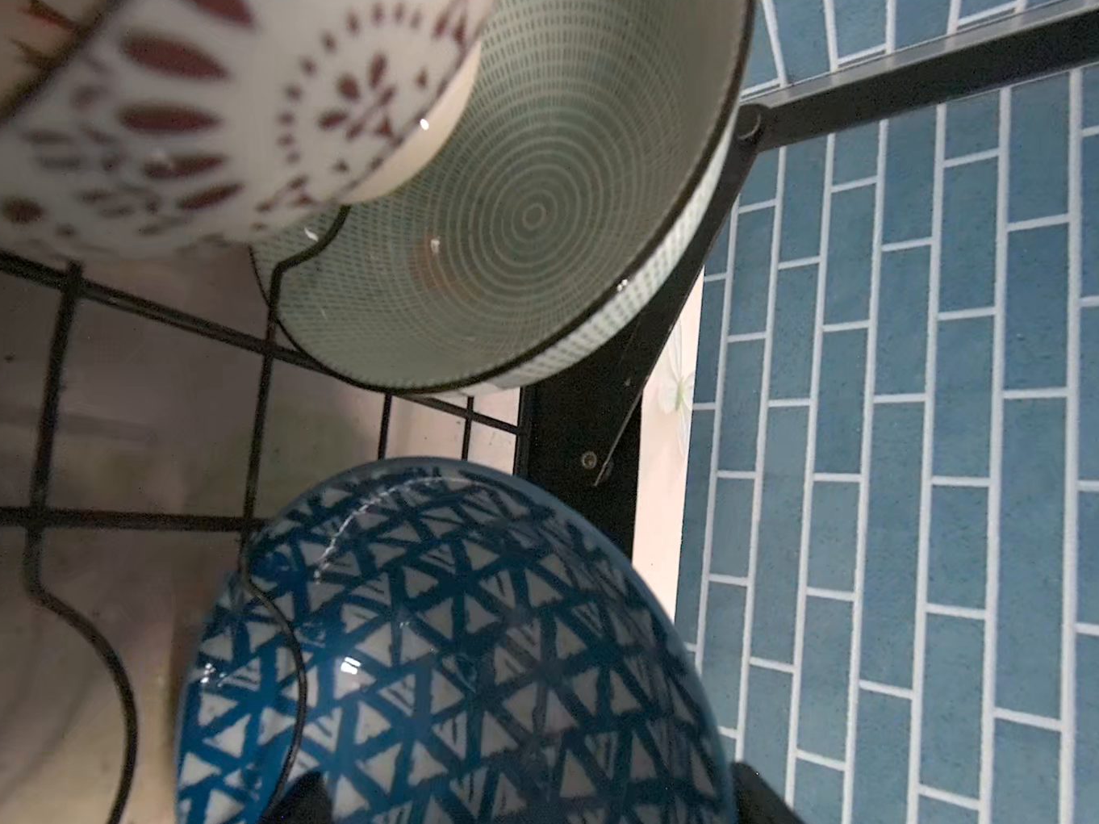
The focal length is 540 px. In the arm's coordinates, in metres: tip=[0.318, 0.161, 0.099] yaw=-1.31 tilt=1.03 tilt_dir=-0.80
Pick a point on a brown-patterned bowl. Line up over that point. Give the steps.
Brown-patterned bowl: at (197, 129)
Where the gripper would land: (310, 700)
Gap right in the picture ≈ -0.053 m
Gap up in the picture ≈ 0.081 m
Picture right, in the arm's axes = (cos(yaw), sin(yaw)) = (cos(-1.31), sin(-1.31)) = (0.258, -0.966)
Picture up, in the arm's axes = (-sin(yaw), cos(yaw)) = (0.966, 0.258)
Move = gap right * picture right + gap up * picture up = -0.053 * (0.258, -0.966) + 0.081 * (0.966, 0.258) = (0.065, 0.072) m
Goal = tip + move = (0.318, 0.161) + (0.065, 0.072) = (0.383, 0.233) m
Distance to move = sqrt(0.065^2 + 0.072^2) = 0.097 m
Lined up before moving (within 0.02 m)? 0.097 >= 0.02, so no
